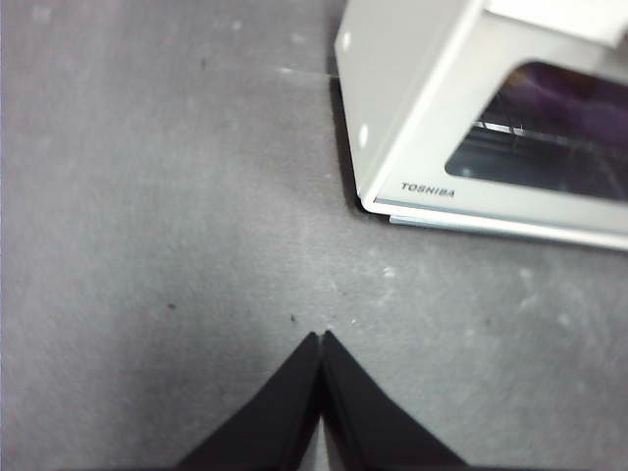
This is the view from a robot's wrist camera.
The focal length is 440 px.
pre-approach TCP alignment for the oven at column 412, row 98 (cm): right 5.1, then up 5.5
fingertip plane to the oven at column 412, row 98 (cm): 16.2
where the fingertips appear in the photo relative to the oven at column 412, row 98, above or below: below
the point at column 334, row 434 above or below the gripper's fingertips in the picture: below
